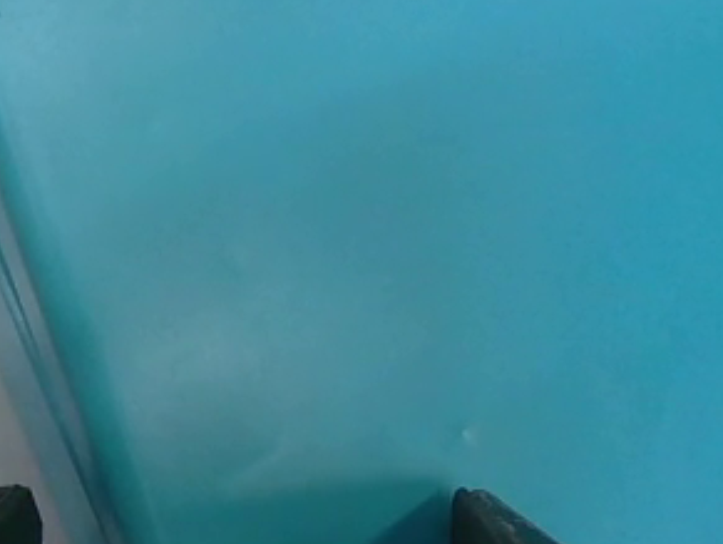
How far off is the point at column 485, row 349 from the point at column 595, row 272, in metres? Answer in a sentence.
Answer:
The distance of the point at column 595, row 272 from the point at column 485, row 349 is about 0.025 m.
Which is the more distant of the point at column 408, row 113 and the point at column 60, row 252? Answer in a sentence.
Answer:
As for the point at column 408, row 113 and the point at column 60, row 252, the farther away is the point at column 408, row 113.
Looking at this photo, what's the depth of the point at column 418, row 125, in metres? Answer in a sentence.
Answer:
The point at column 418, row 125 sits 0.147 m from the camera.
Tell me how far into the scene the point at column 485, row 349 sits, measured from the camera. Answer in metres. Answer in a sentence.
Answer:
The range from the camera to the point at column 485, row 349 is 0.151 m.
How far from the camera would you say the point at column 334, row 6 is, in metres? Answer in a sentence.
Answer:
The point at column 334, row 6 sits 0.141 m from the camera.
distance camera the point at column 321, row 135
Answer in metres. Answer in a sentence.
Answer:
Along the camera's viewing axis, the point at column 321, row 135 is 0.139 m out.
